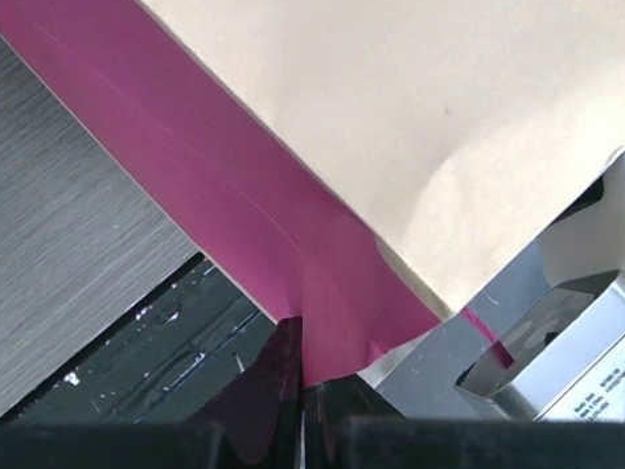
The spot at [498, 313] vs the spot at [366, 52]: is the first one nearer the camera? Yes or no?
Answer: no
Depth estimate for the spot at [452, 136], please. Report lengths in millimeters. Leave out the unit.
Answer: 96
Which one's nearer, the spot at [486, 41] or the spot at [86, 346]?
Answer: spot at [486, 41]
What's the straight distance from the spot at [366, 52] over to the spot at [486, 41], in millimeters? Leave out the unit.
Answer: 20
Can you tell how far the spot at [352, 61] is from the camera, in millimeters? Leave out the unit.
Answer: 95
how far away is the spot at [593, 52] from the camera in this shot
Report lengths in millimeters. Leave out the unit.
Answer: 99
